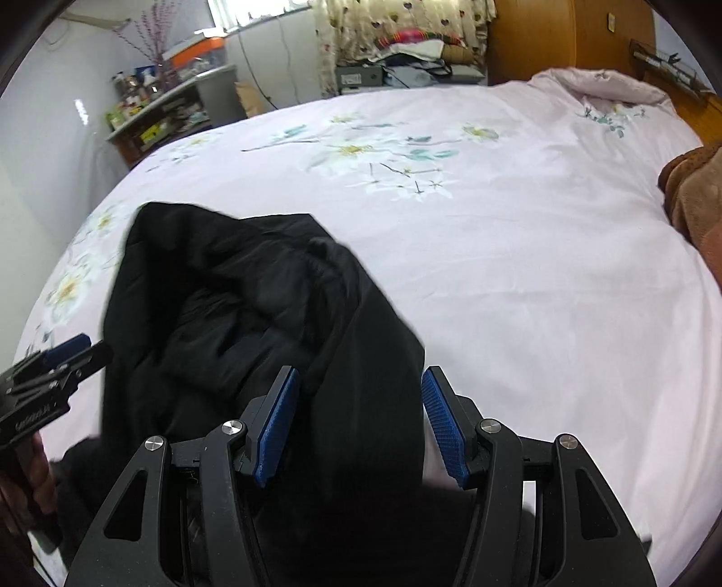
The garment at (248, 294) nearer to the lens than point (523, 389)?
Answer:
Nope.
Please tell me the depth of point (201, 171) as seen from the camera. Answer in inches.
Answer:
Estimated at 17.9 inches.
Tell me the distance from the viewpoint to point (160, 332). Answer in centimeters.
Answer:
I'd estimate 17.5 centimeters.
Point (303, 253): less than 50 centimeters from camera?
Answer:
Yep.
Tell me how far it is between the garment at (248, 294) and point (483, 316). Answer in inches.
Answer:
Around 6.9 inches, point to point.
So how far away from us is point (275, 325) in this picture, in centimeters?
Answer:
Point (275, 325) sits about 17.4 centimeters away.
